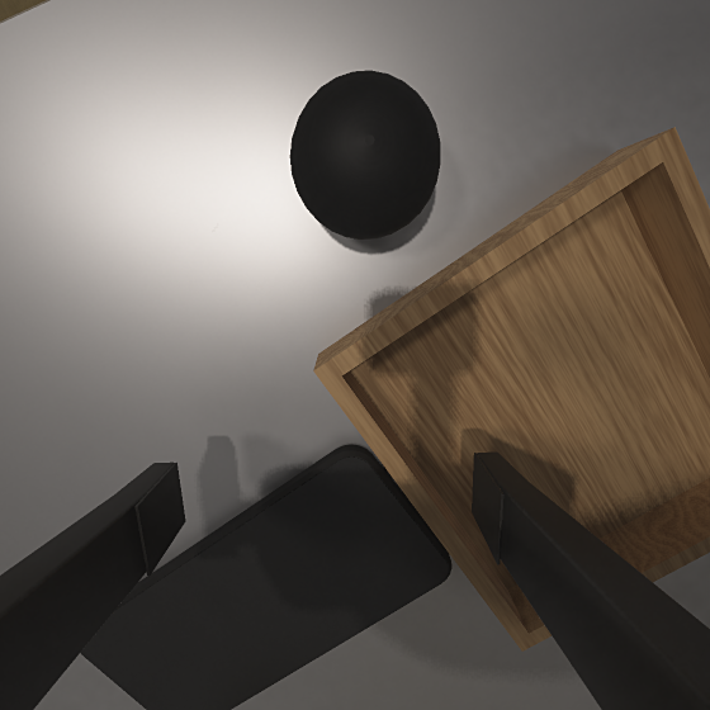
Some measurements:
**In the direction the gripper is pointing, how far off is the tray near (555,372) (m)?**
Approximately 0.034 m

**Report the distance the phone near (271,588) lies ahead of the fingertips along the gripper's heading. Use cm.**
Approximately 2.9 cm

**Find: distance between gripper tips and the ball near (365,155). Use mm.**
Approximately 94 mm

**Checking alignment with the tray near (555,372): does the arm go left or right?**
Right

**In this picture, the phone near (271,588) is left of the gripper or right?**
Left

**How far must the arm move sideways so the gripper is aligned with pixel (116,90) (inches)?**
2.7 in to the left

